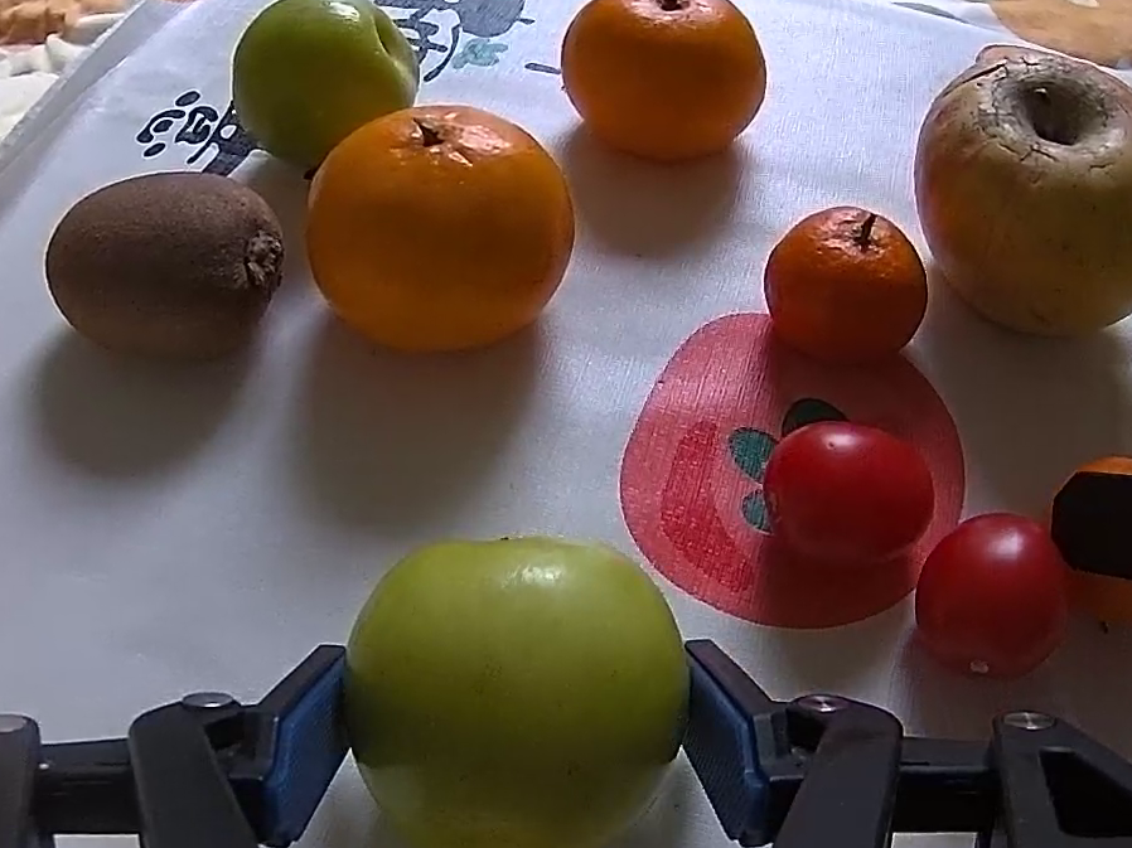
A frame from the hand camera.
- width of the orange @ (439, 234)? (Unit: centimeters) Number only.
= 5.9
- The green apple @ (516, 678) from the orange @ (439, 234), distance? (Unit: centimeters) Number only.
= 10.5
- whats closer to the camera the green apple @ (516, 678) or the orange @ (439, 234)
= green apple
